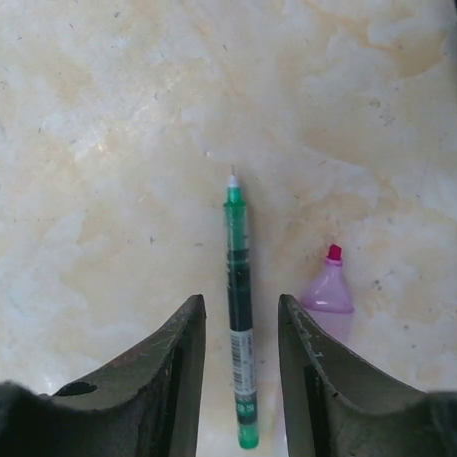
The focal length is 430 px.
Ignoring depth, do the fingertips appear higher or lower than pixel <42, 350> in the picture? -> higher
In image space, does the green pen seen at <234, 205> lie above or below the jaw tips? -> above
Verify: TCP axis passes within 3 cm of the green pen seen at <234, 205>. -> yep
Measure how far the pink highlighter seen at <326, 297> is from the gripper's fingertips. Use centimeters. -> 3.6 cm
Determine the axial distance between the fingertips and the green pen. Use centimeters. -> 3.5 cm
